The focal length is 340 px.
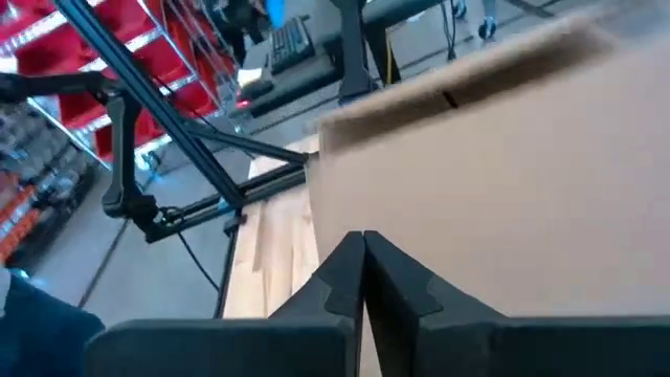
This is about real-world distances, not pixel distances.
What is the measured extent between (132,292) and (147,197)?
169.2 centimetres

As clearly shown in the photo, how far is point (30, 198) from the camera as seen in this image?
3087 mm

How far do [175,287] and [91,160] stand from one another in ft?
8.25

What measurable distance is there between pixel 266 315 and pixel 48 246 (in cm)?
361.4

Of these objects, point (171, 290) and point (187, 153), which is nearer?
point (187, 153)

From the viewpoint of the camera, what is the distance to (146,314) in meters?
1.94

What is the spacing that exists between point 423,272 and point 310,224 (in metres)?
0.62

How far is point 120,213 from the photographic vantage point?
0.77 m

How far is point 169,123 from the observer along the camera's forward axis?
647mm

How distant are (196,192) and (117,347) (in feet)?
9.58

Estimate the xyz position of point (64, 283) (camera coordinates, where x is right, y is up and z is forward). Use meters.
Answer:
(-2.045, -0.702, 2.547)

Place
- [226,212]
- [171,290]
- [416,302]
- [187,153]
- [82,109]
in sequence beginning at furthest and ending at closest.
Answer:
[82,109] > [171,290] > [226,212] > [187,153] > [416,302]

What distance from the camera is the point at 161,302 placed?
196.3 cm

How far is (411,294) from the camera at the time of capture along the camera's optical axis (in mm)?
66

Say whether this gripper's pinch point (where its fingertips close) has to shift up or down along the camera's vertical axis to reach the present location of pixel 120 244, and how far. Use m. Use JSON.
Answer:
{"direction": "down", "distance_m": 0.405}

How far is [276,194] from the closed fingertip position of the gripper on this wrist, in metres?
0.72

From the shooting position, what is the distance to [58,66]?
240.4 centimetres

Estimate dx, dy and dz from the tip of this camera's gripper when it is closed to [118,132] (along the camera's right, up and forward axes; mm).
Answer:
(-479, 145, 623)

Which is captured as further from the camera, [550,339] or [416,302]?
[416,302]

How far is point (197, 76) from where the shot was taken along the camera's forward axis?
2799 millimetres

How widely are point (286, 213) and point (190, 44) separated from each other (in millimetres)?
2623

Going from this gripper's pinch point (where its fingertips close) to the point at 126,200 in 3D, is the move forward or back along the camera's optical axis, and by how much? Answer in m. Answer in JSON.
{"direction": "forward", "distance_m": 0.658}

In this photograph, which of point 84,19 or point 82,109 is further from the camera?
point 82,109

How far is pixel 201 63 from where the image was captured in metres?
2.89

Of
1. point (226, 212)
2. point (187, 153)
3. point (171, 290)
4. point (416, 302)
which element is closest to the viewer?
point (416, 302)

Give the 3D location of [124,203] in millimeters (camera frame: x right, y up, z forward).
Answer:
(-476, -30, 764)

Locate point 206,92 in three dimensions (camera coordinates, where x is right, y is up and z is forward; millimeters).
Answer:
(-1091, 837, 2896)
